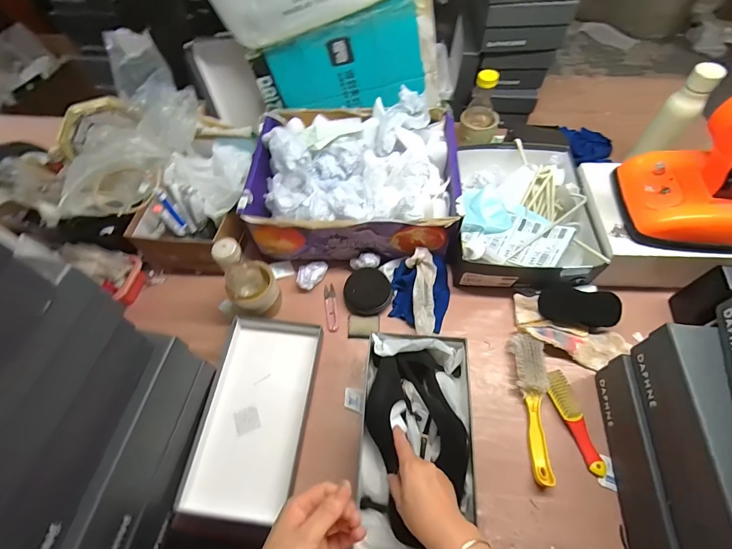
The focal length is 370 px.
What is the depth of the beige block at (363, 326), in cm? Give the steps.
Edges: (347, 326), (379, 326)
True size ~ 6.0 cm
Size in the image = 379 - 347 = 32 px
Depth = focal length * true size / size in the image = 370 * 6.0 / 32 = 69.4 cm
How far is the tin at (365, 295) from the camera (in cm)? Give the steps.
Edges: (342, 292), (393, 292)
True size ~ 9.7 cm
Size in the image = 393 - 342 = 51 px
Depth = focal length * true size / size in the image = 370 * 9.7 / 51 = 70.4 cm
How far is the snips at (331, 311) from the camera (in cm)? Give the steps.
Edges: (328, 284), (333, 332)
True size ~ 9.6 cm
Size in the image = sqrt((333 - 328)**2 + (332 - 284)**2) = 48 px
Depth = focal length * true size / size in the image = 370 * 9.6 / 48 = 74.0 cm
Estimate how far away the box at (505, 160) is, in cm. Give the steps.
Edges: (446, 255), (605, 255)
True size ~ 32.5 cm
Size in the image = 605 - 446 = 159 px
Depth = focal length * true size / size in the image = 370 * 32.5 / 159 = 75.6 cm
